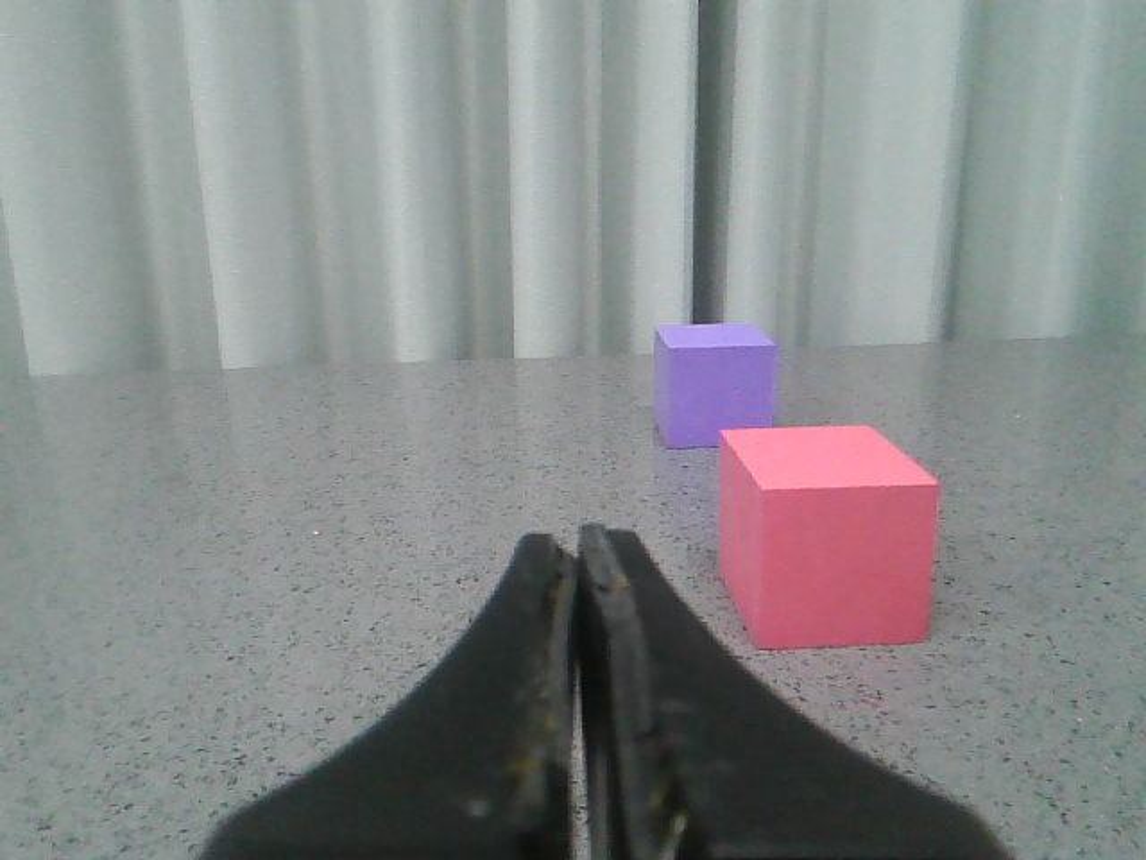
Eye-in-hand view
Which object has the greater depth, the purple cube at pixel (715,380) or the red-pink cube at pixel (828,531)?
The purple cube sits farther back.
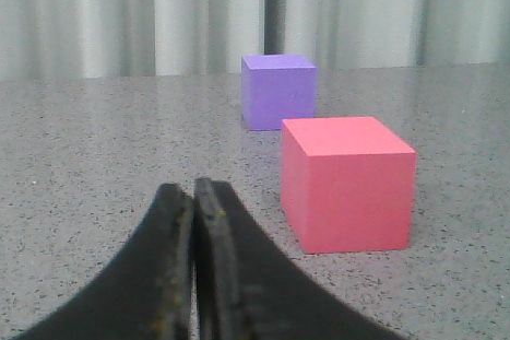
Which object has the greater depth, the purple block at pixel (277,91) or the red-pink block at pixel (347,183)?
The purple block sits farther back.
